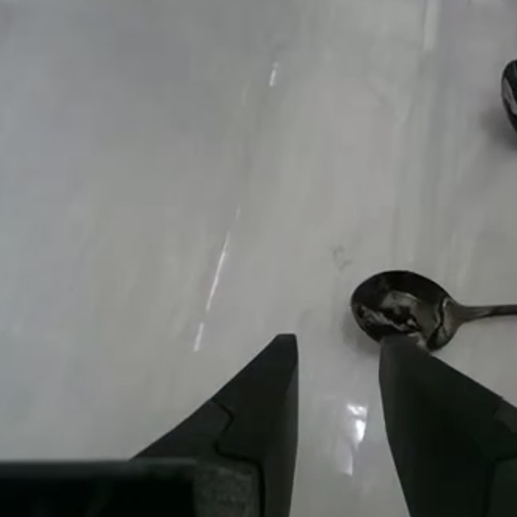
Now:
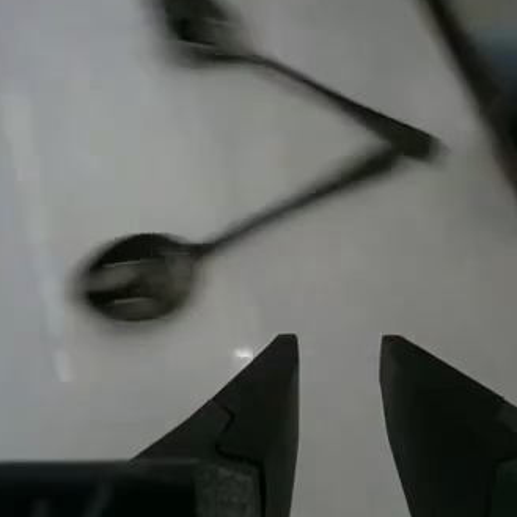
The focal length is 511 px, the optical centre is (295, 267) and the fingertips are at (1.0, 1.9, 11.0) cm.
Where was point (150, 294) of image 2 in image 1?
[421, 332]
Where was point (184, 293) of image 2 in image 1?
[443, 342]
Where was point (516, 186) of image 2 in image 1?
out of view
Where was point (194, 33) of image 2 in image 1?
out of view
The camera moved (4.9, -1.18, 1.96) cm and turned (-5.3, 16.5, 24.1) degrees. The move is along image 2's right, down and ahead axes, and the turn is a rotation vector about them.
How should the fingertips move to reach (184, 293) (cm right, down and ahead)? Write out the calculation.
Match in image 1: (443, 342)
Lens distortion: small
With the camera's turn undone = (443, 342) rotated by (5.3, -16.5, -24.1) degrees = (303, 259)
Disparity in x = 303 - 184 = 119 px
Pixels from centre = 303 - 295 = 8 px
Depth = (focal length * move right - pixels from centre * move ahead) / disparity = (511 * 4.9 - 8 * 1.96) / 119 = (2503.9 - 15.68) / 119 = 2488.22 / 119 = 20.9 cm
Right of the camera = (x - centre x) * depth / focal length = (184 - 295) * 20.9 / 511 = -4.5 cm
Down from the camera = (y - centre y) * depth / focal length = (293 - 267) * 20.9 / 511 = 1.1 cm
From the fingertips = (right, down, depth) - fingertips = (-4.5, 1.1, 20.9) - (1.0, 1.9, 11.0) = (-5.5, -0.8, 9.9) cm
Between the fingers? no
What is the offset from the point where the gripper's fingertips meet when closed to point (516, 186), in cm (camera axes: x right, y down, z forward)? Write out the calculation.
Match in image 1: out of view, so can't triangulate
Estimated depth: about 26.8 cm
Right of the camera = (x - centre x) * depth / focal length = (516 - 295) * 26.8 / 511 = 11.6 cm
Down from the camera = (y - centre y) * depth / focal length = (186 - 267) * 26.8 / 511 = -4.2 cm
From the fingertips = (right, down, depth) - fingertips = (11.6, -4.2, 26.8) - (1.0, 1.9, 11.0) = (10.6, -6.1, 15.8) cm
Between the fingers? no
